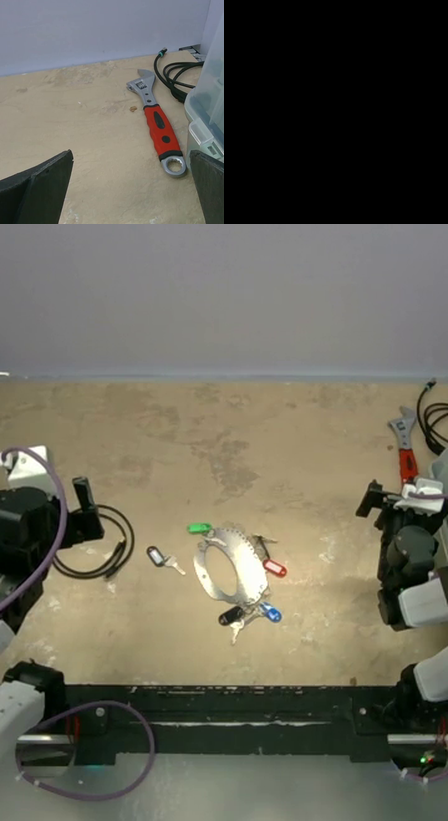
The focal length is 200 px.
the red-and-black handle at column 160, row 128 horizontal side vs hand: right
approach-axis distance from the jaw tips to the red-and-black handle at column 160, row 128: 11.6 cm
